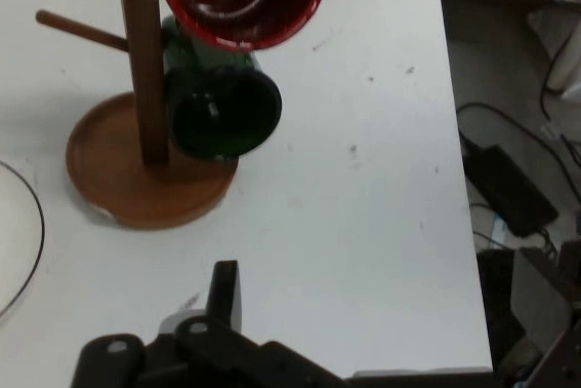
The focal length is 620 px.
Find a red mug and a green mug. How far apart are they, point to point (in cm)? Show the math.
Red mug: at (246, 3), depth ≈ 42.6 cm
Green mug: at (223, 106), depth ≈ 51.9 cm
Gap across the image ≈ 6.0 cm
Depth gap = 51.9 − 42.6 = 9.3 cm
Straight-line distance = √(gap across the image² + depth gap²) = √(6.0² + 9.3²) = 11.1 cm
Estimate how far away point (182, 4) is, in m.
0.398
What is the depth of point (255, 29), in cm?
39.5
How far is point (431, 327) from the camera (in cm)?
49.6
